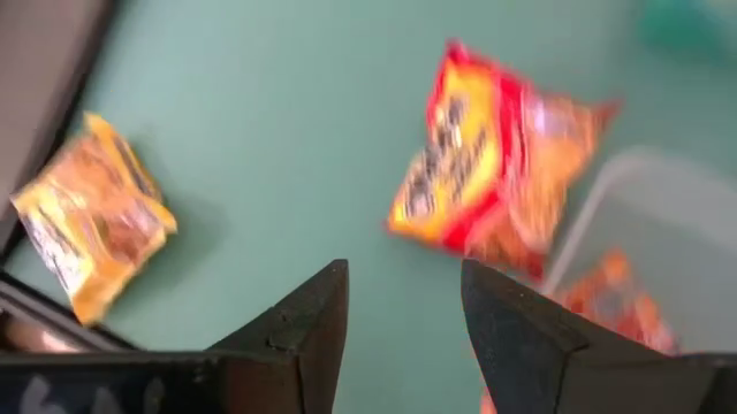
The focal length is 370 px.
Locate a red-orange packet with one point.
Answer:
[609, 305]

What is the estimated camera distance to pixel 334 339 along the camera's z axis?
0.278 feet

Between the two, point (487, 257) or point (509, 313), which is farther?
point (487, 257)

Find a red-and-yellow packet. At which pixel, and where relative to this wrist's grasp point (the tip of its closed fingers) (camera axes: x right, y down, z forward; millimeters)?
(495, 150), offset (68, -58, 125)

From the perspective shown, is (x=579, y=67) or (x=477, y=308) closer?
(x=477, y=308)

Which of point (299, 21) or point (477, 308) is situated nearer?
point (477, 308)

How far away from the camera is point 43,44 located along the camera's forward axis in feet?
1.34

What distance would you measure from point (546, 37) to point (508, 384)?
28.7cm

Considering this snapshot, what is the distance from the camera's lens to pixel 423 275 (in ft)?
0.92

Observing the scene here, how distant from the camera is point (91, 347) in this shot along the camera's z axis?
0.33 meters

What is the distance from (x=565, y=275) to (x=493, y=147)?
0.344 feet

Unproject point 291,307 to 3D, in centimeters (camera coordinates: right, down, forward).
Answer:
(-1.6, 1.9, 7.4)

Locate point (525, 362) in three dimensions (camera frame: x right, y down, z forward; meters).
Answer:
(0.029, 0.029, 0.070)

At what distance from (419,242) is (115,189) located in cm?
26.4

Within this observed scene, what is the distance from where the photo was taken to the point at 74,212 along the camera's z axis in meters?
0.31

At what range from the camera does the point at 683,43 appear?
0.851 ft

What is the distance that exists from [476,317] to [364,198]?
8.37 inches

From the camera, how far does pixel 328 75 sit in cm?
32.2

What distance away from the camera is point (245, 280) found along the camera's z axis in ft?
1.03
